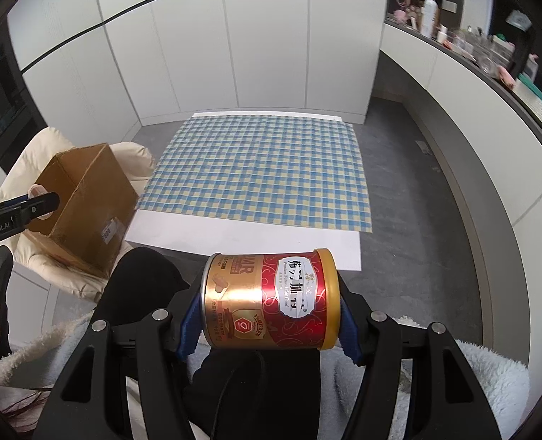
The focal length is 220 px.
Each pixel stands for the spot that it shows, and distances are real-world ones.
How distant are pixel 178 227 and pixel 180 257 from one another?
6.8cm

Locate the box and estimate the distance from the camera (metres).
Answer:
(88, 201), 0.357 metres

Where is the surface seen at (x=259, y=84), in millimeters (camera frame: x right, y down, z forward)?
(-70, -870, 1228)

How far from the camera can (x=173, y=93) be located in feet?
4.22

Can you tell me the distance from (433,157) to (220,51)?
159.5 centimetres

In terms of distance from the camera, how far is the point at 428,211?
0.99 m

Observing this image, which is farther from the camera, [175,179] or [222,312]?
[175,179]

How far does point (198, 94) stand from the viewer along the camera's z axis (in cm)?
130.1

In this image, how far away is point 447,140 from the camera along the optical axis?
3.541ft

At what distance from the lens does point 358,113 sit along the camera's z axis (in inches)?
52.09

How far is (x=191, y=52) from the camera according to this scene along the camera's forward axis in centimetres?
101.7

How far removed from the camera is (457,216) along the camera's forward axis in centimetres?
96.1

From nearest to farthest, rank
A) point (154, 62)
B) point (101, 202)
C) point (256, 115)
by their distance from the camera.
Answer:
point (101, 202), point (256, 115), point (154, 62)

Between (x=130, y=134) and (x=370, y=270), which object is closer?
(x=370, y=270)

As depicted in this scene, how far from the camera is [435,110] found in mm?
1147

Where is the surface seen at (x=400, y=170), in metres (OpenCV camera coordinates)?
(0.783, -0.295, 1.144)

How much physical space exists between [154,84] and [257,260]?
1702 mm

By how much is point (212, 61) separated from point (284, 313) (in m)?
1.48
